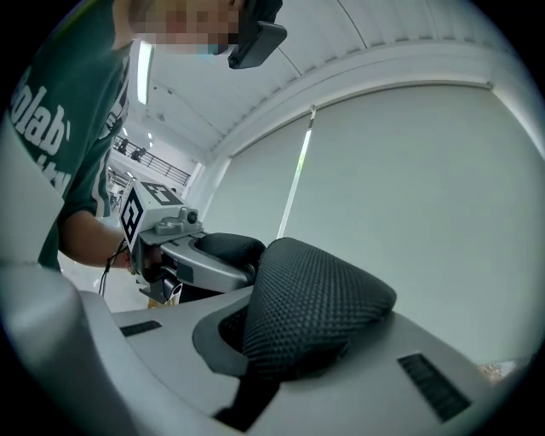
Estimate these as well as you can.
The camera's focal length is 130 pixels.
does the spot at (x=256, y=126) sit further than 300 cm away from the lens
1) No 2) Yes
1

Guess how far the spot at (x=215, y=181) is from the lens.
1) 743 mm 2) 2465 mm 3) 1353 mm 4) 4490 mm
2

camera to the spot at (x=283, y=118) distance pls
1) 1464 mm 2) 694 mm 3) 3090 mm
1

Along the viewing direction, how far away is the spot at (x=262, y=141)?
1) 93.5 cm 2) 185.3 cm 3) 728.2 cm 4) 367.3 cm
2

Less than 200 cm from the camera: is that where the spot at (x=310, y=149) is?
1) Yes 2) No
1

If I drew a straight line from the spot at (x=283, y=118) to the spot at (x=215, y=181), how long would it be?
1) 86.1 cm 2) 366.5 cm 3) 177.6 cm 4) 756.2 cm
3

